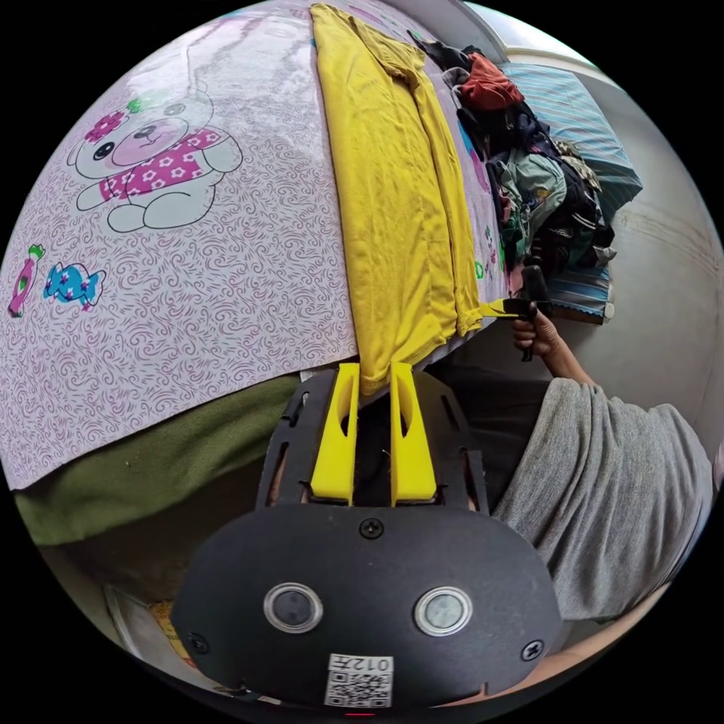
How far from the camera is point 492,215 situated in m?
0.47

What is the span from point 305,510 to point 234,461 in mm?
96

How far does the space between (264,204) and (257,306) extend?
2.41 inches

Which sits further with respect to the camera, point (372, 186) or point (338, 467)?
point (372, 186)

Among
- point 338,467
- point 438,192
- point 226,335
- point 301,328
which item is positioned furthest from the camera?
point 438,192

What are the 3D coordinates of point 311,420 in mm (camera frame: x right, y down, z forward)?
(-23, 22, 85)

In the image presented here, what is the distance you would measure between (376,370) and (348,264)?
8.0 centimetres

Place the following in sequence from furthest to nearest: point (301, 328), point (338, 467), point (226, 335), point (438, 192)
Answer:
point (438, 192) > point (301, 328) > point (226, 335) > point (338, 467)

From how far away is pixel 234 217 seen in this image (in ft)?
0.28

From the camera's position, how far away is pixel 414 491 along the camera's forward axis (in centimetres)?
6.2

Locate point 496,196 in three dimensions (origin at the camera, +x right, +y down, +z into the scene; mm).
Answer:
(423, -552, 467)

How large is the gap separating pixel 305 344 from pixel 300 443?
7.2 centimetres

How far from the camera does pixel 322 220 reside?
0.381 ft

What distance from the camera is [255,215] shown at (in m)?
0.09

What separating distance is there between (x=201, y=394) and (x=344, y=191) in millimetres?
154

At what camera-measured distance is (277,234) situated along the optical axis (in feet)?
0.34

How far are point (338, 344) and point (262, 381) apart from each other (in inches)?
2.22

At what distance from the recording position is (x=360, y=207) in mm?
124

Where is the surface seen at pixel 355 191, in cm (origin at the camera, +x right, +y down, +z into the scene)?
(-0.7, -12.2, 11.7)

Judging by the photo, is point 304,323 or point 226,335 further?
point 304,323

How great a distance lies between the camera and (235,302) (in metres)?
0.10

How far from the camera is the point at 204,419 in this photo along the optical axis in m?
0.10

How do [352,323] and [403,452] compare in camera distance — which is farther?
[352,323]
